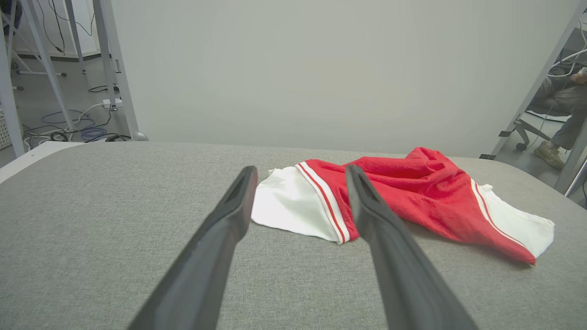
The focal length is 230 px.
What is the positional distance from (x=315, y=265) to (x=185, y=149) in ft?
1.037

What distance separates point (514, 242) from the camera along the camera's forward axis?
0.269 m

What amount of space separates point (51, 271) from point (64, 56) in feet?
9.485

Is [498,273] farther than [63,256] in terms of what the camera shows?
Yes

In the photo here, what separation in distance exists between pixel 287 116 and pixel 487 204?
1.634ft

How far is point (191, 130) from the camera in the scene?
0.681 meters

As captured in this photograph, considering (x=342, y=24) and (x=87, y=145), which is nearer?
(x=87, y=145)

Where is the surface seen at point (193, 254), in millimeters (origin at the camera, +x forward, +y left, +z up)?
(63, 28, -28)

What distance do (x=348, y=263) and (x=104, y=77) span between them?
2.469m

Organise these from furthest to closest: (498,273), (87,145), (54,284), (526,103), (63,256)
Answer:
(526,103), (87,145), (498,273), (63,256), (54,284)

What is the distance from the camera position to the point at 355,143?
2.367ft

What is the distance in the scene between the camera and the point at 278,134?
27.41 inches

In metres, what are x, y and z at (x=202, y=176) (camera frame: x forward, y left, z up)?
(0.342, 0.136, -0.028)

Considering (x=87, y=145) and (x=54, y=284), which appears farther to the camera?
(x=87, y=145)

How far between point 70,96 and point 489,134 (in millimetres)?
2363

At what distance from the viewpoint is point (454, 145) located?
2.424 ft

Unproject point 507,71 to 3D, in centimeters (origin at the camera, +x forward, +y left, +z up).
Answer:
(60.9, -61.5, 24.7)

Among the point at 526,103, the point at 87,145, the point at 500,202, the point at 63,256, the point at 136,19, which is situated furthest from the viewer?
the point at 526,103

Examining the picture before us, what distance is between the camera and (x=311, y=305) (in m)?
0.204

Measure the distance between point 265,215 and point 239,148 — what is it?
0.198 metres

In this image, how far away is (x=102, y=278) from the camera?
7.86 inches

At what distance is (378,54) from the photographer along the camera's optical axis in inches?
22.86

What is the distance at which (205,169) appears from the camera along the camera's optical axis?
1.174ft
